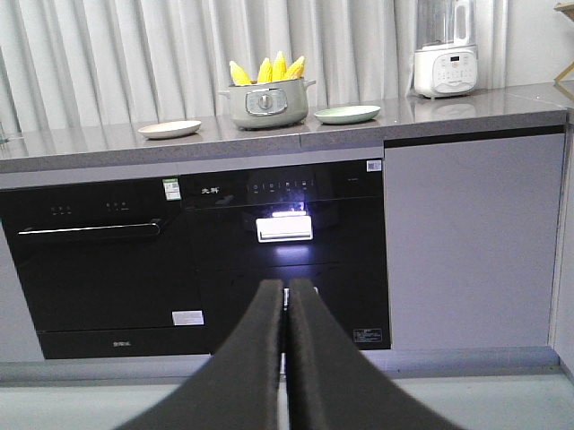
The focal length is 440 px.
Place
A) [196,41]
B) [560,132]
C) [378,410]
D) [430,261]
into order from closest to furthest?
[378,410] → [560,132] → [430,261] → [196,41]

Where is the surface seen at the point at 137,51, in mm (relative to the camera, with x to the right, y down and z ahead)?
(-624, -633, 1878)

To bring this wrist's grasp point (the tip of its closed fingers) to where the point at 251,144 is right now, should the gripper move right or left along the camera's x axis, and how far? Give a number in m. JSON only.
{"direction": "left", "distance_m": 0.097}

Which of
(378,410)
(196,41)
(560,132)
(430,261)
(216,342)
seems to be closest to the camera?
(378,410)

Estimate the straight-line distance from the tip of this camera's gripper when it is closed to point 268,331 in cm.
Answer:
3.2

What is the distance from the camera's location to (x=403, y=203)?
1.26 metres

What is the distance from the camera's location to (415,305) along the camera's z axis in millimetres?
1363

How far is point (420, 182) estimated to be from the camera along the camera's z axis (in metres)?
1.23

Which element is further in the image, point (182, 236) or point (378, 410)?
point (182, 236)

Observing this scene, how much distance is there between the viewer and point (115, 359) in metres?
1.57

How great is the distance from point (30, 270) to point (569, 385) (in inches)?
66.54

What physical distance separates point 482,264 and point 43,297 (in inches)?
54.23

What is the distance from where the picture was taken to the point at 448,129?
3.836 ft

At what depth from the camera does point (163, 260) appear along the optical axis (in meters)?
1.41

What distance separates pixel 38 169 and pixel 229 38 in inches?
35.77

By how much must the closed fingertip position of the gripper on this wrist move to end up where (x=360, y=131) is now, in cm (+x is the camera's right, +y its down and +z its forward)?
(20.2, -22.3, 108.8)

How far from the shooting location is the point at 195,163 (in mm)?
1301

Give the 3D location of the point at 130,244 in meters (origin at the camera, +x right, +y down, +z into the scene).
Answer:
(-0.486, 0.132, 1.394)

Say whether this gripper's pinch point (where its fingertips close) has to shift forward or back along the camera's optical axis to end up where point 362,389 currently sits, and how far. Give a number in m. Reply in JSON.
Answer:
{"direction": "back", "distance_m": 0.052}

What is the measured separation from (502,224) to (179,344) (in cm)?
108.3

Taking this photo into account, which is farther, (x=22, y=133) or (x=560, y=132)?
(x=22, y=133)

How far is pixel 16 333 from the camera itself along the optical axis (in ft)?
5.03

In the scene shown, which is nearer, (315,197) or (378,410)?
(378,410)

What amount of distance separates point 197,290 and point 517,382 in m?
1.02

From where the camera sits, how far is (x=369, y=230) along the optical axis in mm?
1320

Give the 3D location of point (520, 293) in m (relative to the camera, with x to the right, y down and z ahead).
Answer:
(0.686, 0.268, 1.316)

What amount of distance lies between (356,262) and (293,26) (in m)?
1.01
